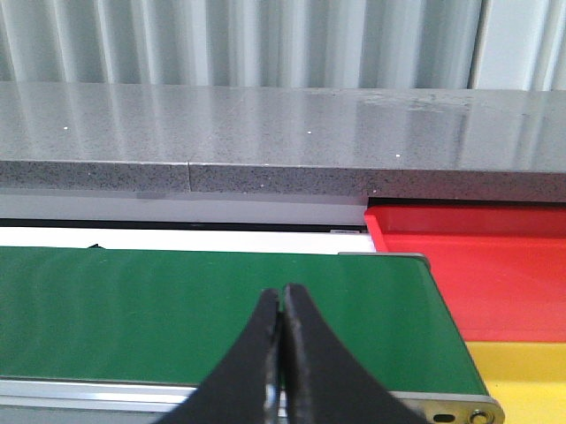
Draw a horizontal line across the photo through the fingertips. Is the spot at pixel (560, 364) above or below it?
Below.
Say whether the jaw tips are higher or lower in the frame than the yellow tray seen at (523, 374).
Higher.
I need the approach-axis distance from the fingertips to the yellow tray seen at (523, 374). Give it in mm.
170mm.
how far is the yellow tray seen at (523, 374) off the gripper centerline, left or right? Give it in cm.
Right 18.1cm.
